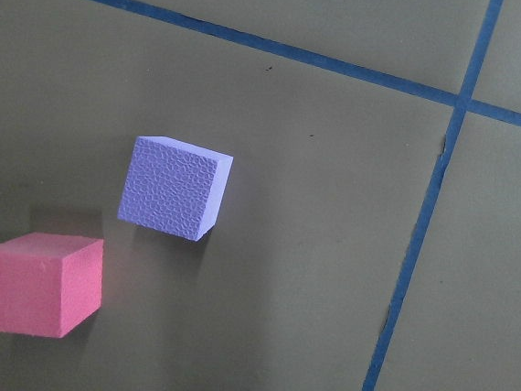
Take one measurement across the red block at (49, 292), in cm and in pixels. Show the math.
True size ≈ 8.3 cm
Opposite edges: (48, 336), (52, 234)
Apparent size = sqrt((52 - 48)^2 + (336 - 234)^2) = 102 px
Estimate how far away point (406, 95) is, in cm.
34.4
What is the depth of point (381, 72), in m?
0.343
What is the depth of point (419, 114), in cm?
34.5
